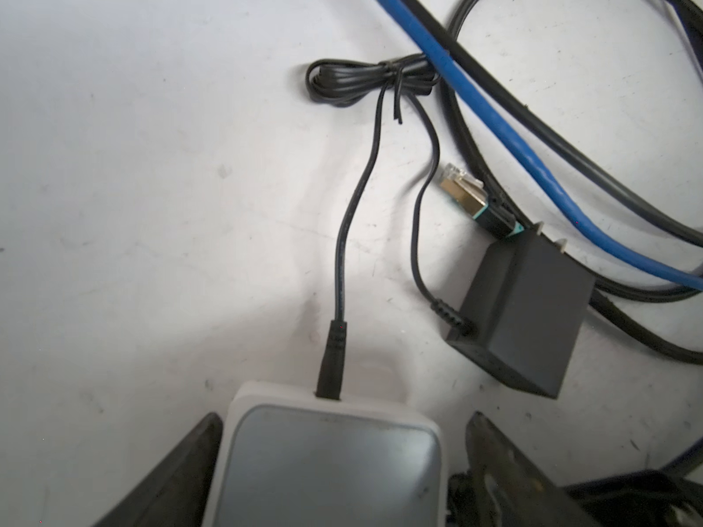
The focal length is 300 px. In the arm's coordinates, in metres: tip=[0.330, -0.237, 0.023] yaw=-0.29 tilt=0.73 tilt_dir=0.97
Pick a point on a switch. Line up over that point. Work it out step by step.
Switch: at (326, 466)
Spot straight below the gripper: (341, 428)
Offset right in the picture ≈ -0.009 m
Offset up in the picture ≈ -0.003 m
Picture right, in the arm's axes = (cos(yaw), sin(yaw)) = (cos(-0.29), sin(-0.29)) = (0.958, -0.286)
Picture up, in the arm's axes = (-sin(yaw), cos(yaw)) = (0.286, 0.958)
Move = offset right × picture right + offset up × picture up = -0.009 × (0.958, -0.286) + (-0.003) × (0.286, 0.958) = (-0.009, 0.000) m
Target = tip + move = (0.330, -0.237) + (-0.009, 0.000) = (0.321, -0.237) m
Distance to move = √((-0.009)² + 0.000²) = 0.009 m
Lined up before moving (within 0.02 m)? 0.009 < 0.02, so yes
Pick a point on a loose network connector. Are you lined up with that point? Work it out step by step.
Loose network connector: at (462, 192)
Spot straight below the gripper: (341, 428)
Offset right in the picture ≈ 0.054 m
Offset up in the picture ≈ 0.081 m
Picture right, in the arm's axes = (cos(yaw), sin(yaw)) = (cos(-0.29), sin(-0.29)) = (0.958, -0.286)
Picture up, in the arm's axes = (-sin(yaw), cos(yaw)) = (0.286, 0.958)
Move = offset right × picture right + offset up × picture up = 0.054 × (0.958, -0.286) + 0.081 × (0.286, 0.958) = (0.075, 0.062) m
Target = tip + move = (0.330, -0.237) + (0.075, 0.062) = (0.405, -0.175) m
Distance to move = √(0.075² + 0.062²) = 0.097 m
Lined up (within 0.02 m)? 0.097 ≥ 0.02, so no
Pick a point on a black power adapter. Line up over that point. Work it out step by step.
Black power adapter: at (522, 315)
Spot straight below the gripper: (341, 428)
Offset right in the picture ≈ 0.063 m
Offset up in the picture ≈ 0.032 m
Picture right, in the arm's axes = (cos(yaw), sin(yaw)) = (cos(-0.29), sin(-0.29)) = (0.958, -0.286)
Picture up, in the arm's axes = (-sin(yaw), cos(yaw)) = (0.286, 0.958)
Move = offset right × picture right + offset up × picture up = 0.063 × (0.958, -0.286) + 0.032 × (0.286, 0.958) = (0.070, 0.013) m
Target = tip + move = (0.330, -0.237) + (0.070, 0.013) = (0.400, -0.224) m
Distance to move = √(0.070² + 0.013²) = 0.071 m
Lined up before moving (within 0.02 m)? 0.071 ≥ 0.02, so no
